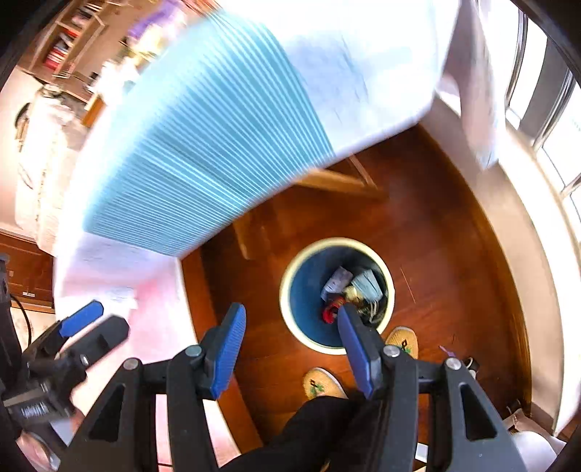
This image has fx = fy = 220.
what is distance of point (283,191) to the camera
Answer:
Approximately 0.829 m
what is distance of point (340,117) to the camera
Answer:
Approximately 0.156 m
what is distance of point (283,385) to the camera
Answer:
Approximately 0.695 m
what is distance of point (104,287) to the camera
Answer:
Approximately 0.250 m
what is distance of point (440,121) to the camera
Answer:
Approximately 0.439 m
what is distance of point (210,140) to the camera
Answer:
Approximately 0.137 m
